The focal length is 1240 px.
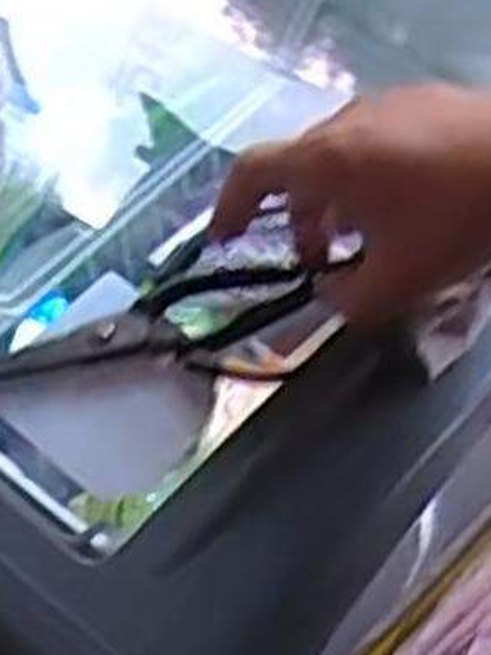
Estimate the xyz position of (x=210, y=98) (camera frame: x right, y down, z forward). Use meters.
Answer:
(-0.027, -0.164, 0.935)

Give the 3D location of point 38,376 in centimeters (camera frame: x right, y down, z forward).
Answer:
(-8.5, 2.0, 50.7)

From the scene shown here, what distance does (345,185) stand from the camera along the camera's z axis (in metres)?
0.46

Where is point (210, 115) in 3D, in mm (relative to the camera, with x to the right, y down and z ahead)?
(-27, -152, 937)

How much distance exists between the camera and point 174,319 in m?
0.53

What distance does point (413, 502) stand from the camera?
0.53 metres

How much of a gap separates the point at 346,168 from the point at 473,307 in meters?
0.08

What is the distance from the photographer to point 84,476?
50.7cm

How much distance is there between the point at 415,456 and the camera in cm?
51.5

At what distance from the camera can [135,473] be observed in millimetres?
506

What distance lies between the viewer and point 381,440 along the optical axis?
511 mm

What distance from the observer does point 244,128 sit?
928 mm

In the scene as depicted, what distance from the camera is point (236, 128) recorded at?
0.93 meters
